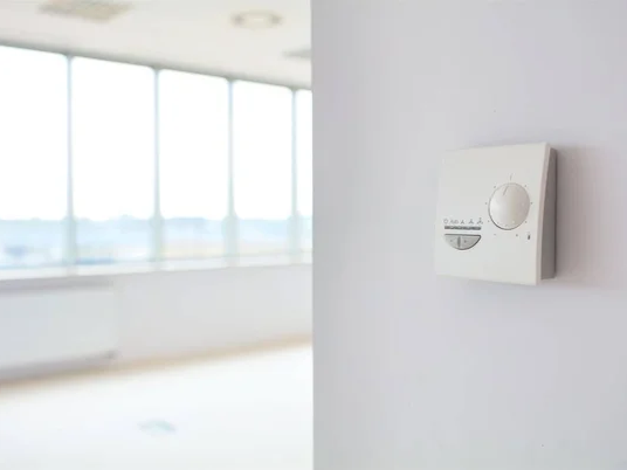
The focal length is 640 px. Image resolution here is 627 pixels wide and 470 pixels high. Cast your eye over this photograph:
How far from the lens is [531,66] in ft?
2.93

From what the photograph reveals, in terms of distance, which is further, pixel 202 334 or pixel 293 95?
pixel 293 95

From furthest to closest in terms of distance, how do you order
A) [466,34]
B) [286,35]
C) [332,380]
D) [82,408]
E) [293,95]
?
[293,95]
[286,35]
[82,408]
[332,380]
[466,34]

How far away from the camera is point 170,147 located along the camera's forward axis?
585 centimetres

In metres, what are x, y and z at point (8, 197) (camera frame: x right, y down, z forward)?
(-2.39, -0.30, 5.02)

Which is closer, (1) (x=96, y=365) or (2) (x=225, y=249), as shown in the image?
(1) (x=96, y=365)

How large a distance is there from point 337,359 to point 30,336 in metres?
4.11

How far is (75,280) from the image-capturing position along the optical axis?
5016 mm

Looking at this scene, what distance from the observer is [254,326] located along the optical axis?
19.8 ft

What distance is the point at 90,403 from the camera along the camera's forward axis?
4115mm

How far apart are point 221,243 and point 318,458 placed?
5173mm

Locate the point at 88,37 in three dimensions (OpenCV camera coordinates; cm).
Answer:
(-168, -147, 478)

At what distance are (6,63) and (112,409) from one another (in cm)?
284

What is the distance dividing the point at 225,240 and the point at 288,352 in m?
1.37

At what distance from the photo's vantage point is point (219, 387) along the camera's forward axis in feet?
14.7

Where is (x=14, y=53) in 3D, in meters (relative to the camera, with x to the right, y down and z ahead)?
(-2.32, -1.41, 4.97)

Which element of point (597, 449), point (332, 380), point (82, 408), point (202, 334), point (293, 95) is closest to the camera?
point (597, 449)

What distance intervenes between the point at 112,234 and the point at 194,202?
86cm

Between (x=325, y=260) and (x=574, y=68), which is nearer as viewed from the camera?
(x=574, y=68)

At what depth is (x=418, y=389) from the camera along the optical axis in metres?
1.08

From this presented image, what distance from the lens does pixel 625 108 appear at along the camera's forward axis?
0.79 m

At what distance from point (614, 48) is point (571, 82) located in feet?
0.21

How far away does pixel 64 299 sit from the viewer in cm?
487
